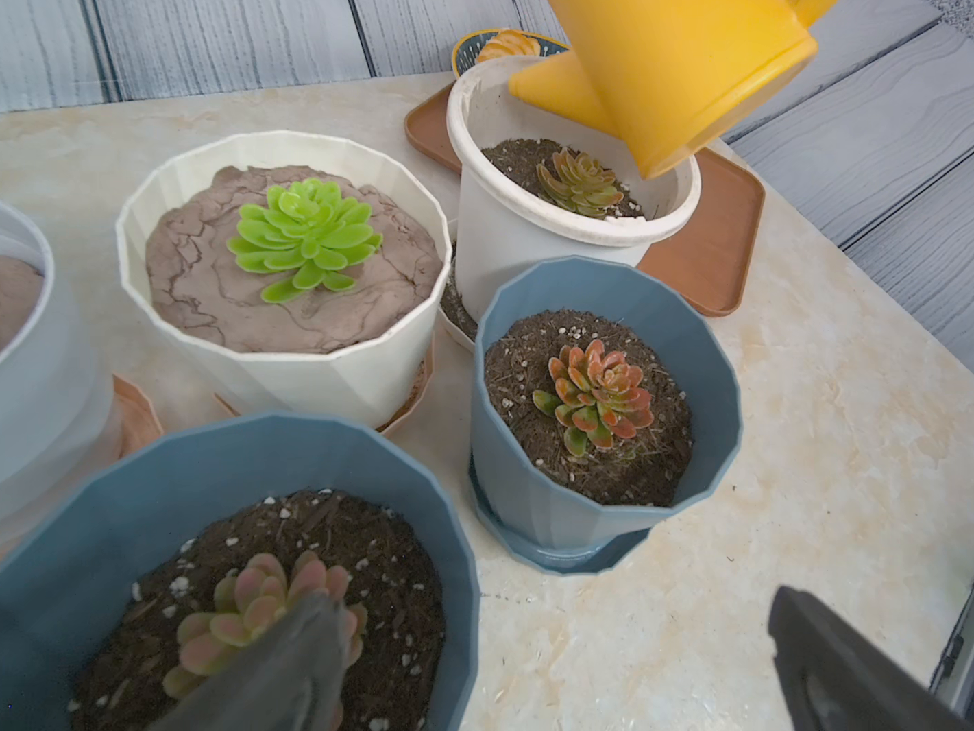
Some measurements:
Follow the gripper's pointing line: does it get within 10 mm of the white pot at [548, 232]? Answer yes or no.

no

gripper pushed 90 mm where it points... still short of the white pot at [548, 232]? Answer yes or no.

yes

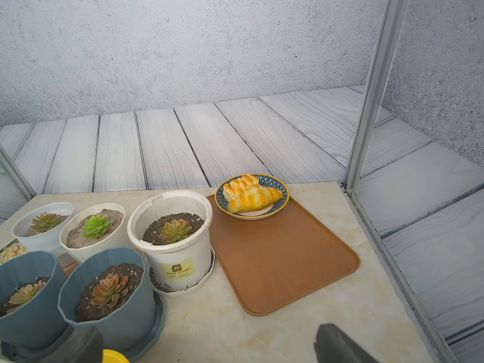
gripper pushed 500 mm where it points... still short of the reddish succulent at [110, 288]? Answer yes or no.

no

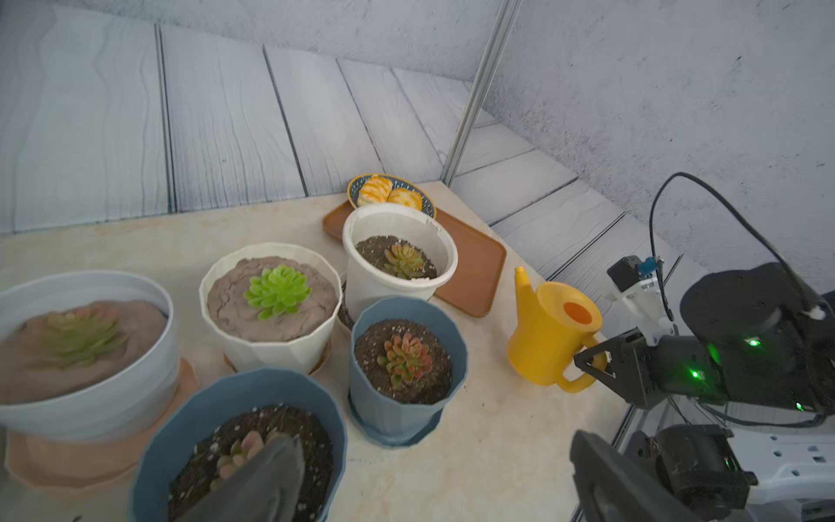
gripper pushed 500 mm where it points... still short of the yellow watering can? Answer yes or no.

no

